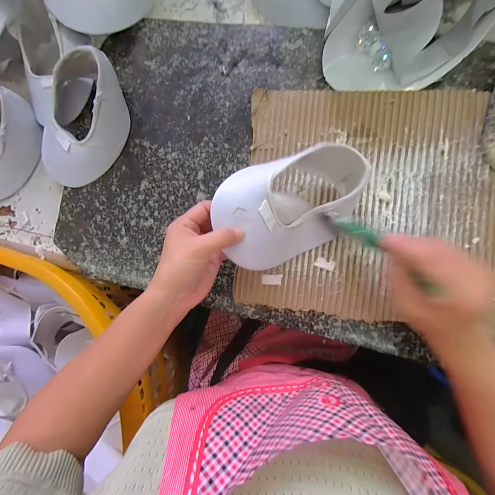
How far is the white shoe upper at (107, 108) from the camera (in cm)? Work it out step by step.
Edges: (97, 48), (72, 188)
True size: about 19.2 cm
Size in pixels = sqrt((97 - 72)^2 + (188 - 48)^2) = 142 px
Focal length: about 240 px
Distance from the camera = focal length * true size / size in pixels = 240 * 19.2 / 142 = 32.5 cm
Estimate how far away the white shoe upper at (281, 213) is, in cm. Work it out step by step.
Edges: (212, 229), (364, 157)
True size: about 18.1 cm
Size in pixels = sqrt((364 - 212)^2 + (229 - 157)^2) = 168 px
Distance from the camera = focal length * true size / size in pixels = 240 * 18.1 / 168 = 25.9 cm
